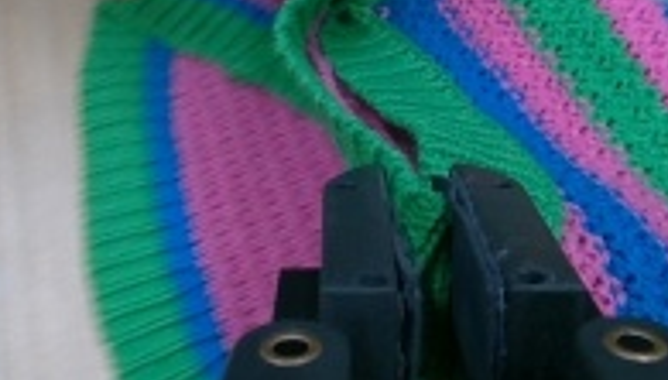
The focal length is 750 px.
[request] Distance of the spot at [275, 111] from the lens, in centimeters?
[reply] 18.1 cm.
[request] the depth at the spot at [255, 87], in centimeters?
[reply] 18.5 cm.
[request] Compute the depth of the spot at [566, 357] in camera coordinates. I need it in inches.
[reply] 3.0 in.
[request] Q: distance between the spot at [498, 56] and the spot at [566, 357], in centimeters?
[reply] 12.4 cm.
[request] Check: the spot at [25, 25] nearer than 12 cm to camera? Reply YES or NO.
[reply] NO.
